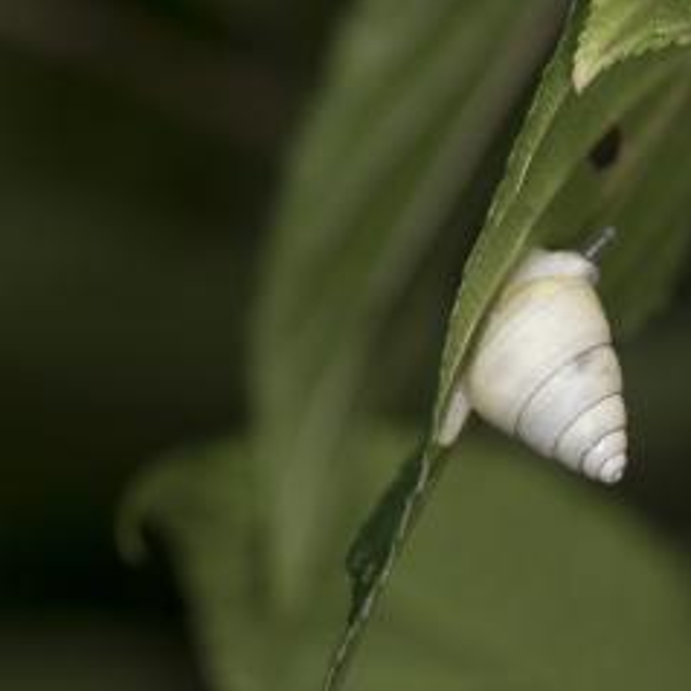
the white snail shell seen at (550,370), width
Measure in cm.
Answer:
1.4 cm.
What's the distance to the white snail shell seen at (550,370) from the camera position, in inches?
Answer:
13.0 in.
